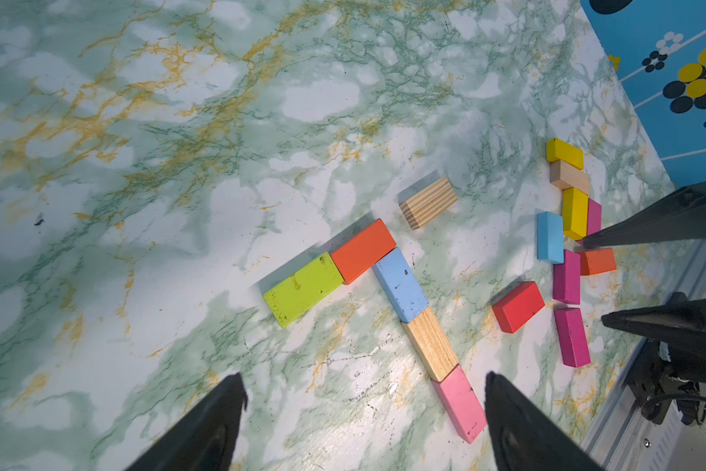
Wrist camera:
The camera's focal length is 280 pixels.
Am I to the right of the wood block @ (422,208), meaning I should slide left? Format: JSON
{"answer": false}
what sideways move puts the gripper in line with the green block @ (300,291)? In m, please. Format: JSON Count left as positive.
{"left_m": 0.047}
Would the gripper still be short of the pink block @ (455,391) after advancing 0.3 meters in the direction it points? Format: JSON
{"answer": false}
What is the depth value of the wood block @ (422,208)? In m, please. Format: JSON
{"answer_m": 0.284}
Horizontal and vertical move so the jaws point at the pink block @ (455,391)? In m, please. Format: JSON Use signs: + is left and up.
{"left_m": -0.090, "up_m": -0.155}
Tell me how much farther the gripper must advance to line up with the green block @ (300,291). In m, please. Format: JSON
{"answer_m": 0.117}
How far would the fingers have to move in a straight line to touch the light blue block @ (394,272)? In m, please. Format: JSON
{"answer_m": 0.168}
